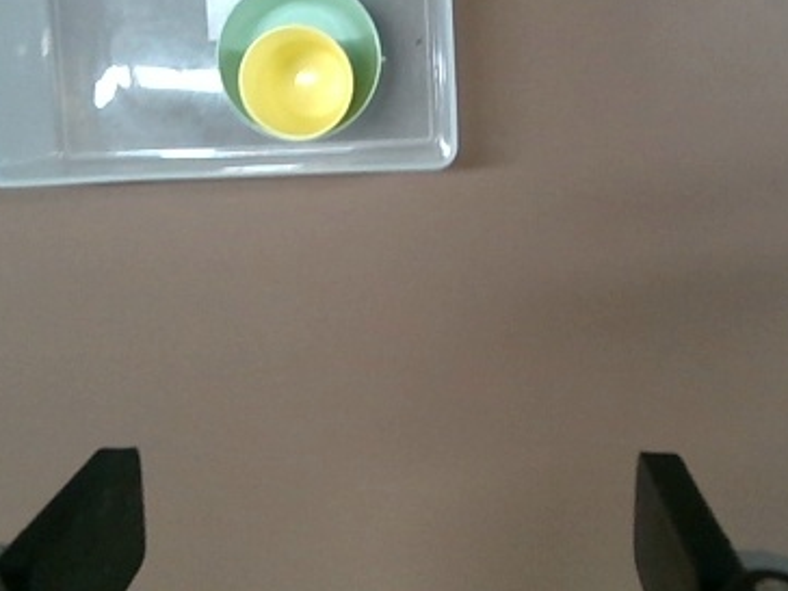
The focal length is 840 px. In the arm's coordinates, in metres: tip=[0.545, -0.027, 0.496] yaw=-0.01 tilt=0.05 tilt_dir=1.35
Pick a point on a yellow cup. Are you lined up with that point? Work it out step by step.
Yellow cup: at (297, 70)
Spot straight below the gripper: (424, 239)
Gap right in the picture ≈ -0.083 m
Gap up in the picture ≈ 0.126 m
Picture right, in the arm's axes = (cos(yaw), sin(yaw)) = (cos(-0.01), sin(-0.01)) = (1.000, -0.010)
Picture up, in the arm's axes = (-sin(yaw), cos(yaw)) = (0.010, 1.000)
Move = gap right · picture right + gap up · picture up = -0.083 · (1.000, -0.010) + 0.126 · (0.010, 1.000) = (-0.082, 0.127) m
Goal = tip + move = (0.545, -0.027) + (-0.082, 0.127) = (0.463, 0.100) m
Distance to move = √((-0.082)² + 0.127²) = 0.151 m
Lined up (within 0.02 m)? 0.151 ≥ 0.02, so no
